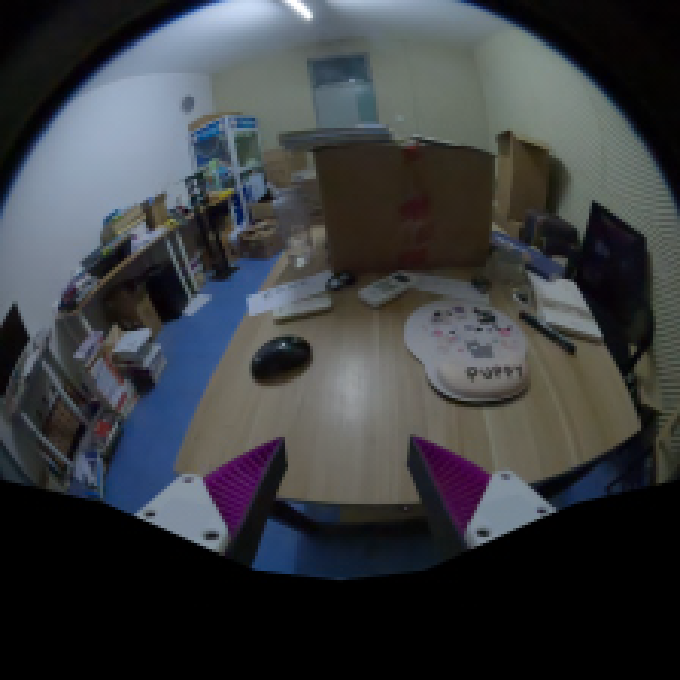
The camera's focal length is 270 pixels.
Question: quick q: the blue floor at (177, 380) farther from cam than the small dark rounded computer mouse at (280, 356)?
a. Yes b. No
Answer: a.

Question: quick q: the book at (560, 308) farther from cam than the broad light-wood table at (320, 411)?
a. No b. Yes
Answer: b.

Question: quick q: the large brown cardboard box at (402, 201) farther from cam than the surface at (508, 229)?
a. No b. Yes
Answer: a.

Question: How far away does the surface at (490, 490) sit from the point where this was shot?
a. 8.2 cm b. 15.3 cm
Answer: a.

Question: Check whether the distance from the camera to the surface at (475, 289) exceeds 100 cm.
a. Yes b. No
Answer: b.

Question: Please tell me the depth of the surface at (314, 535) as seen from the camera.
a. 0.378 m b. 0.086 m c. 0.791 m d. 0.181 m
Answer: c.

